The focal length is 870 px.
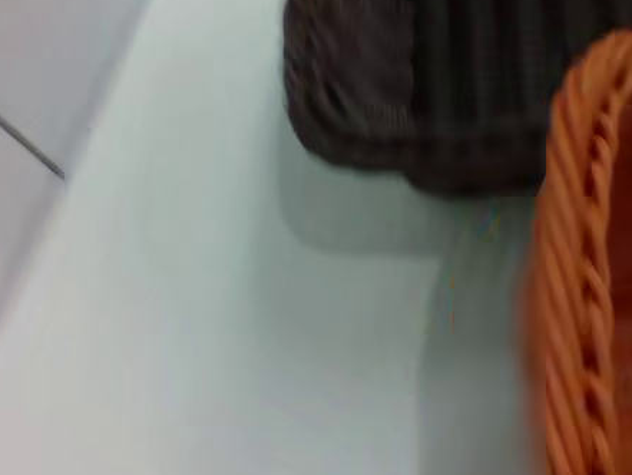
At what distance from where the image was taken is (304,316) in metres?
0.37

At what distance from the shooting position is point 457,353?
343 mm

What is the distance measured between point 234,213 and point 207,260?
2.6cm

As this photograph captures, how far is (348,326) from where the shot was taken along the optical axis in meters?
0.36

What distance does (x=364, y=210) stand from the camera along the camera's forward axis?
386 mm

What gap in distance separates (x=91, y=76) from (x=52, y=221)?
0.284 feet

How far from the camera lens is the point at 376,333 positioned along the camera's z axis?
14.08 inches

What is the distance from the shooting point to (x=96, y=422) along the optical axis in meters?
0.39

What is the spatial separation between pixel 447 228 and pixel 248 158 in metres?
0.11

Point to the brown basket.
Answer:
[377,48]

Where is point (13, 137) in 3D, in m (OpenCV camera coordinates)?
(-0.149, -0.050, 0.441)

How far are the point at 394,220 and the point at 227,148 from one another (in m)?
0.10

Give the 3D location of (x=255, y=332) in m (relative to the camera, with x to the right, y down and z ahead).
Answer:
(-0.026, 0.041, 0.377)

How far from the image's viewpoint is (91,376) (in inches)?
15.69

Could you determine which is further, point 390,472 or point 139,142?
point 139,142

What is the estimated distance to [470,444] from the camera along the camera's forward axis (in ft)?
1.07
